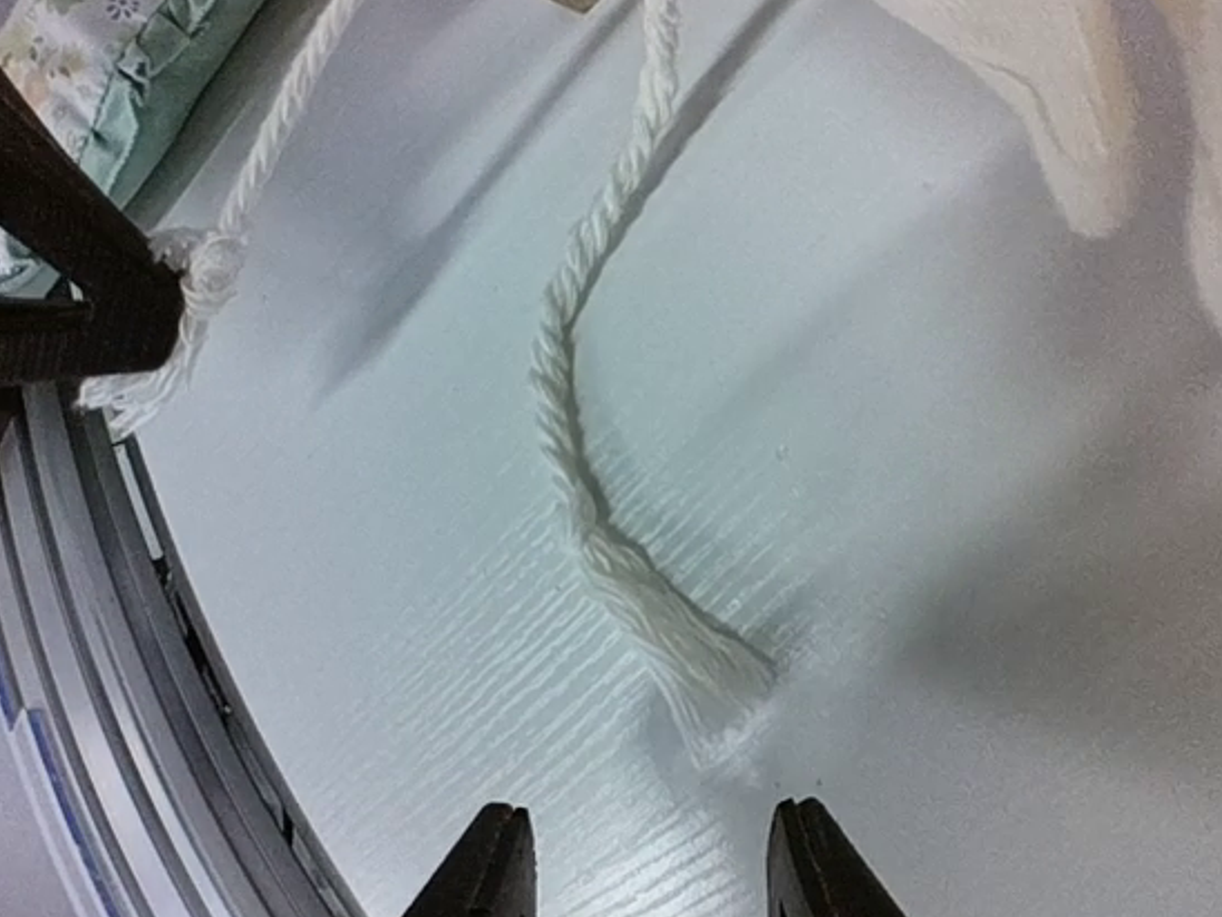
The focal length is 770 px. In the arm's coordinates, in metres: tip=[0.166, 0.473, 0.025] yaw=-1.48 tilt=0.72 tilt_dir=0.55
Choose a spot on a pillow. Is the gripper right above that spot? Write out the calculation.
Pillow: pixel (134, 12)
Going straight down, the gripper lands at: (715, 785)
Offset right in the picture: about -0.145 m
Offset up in the picture: about 0.184 m
Picture right, in the arm's axes = (cos(yaw), sin(yaw)) = (cos(-1.48), sin(-1.48)) = (0.091, -0.996)
Picture up, in the arm's axes = (-sin(yaw), cos(yaw)) = (0.996, 0.091)
Move = offset right * picture right + offset up * picture up = -0.145 * (0.091, -0.996) + 0.184 * (0.996, 0.091) = (0.170, 0.161) m
Target = tip + move = (0.166, 0.473) + (0.170, 0.161) = (0.336, 0.634) m
Length of the move = sqrt(0.170^2 + 0.161^2) = 0.234 m
Lined up (within 0.02 m)? 0.234 >= 0.02, so no
